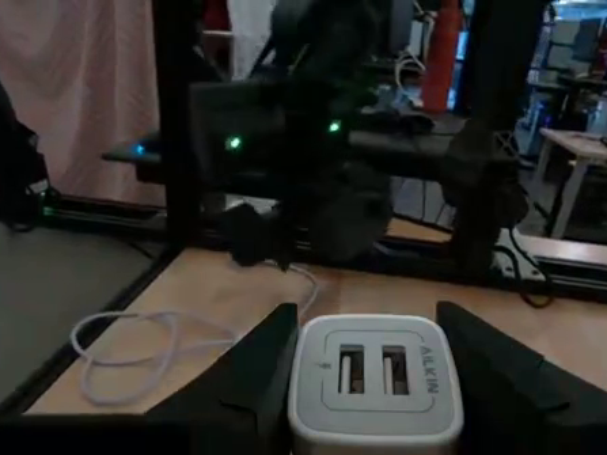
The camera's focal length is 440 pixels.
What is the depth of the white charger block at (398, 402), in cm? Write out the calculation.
True span: about 2.9 cm
Edge pixels: (288, 402), (461, 402)
Span in pixels = 461 - 288 = 173 px
Distance from the camera = focal length * true span / span in pixels = 440 * 2.9 / 173 = 7.4 cm
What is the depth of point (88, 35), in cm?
174.7
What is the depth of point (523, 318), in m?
0.46
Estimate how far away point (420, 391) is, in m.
0.07
